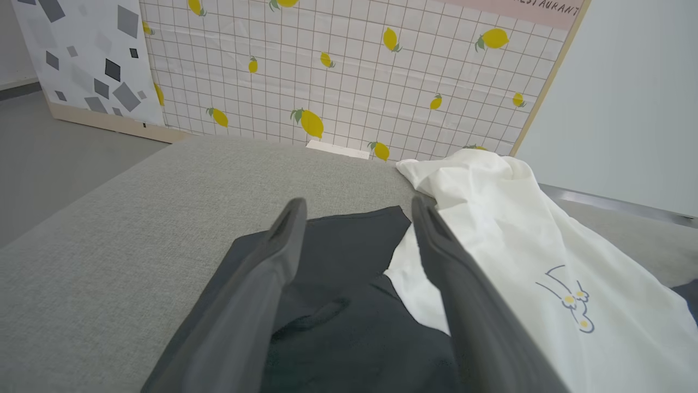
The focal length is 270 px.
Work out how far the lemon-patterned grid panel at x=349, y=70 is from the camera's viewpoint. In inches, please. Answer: 31.3 inches.
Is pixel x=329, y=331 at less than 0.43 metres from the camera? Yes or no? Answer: Yes.
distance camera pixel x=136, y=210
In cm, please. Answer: 26.5 centimetres.
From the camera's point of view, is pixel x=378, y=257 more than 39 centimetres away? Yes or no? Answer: No.
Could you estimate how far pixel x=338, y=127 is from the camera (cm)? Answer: 89.4 centimetres.
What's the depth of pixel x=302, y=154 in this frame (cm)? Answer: 41.5 centimetres.
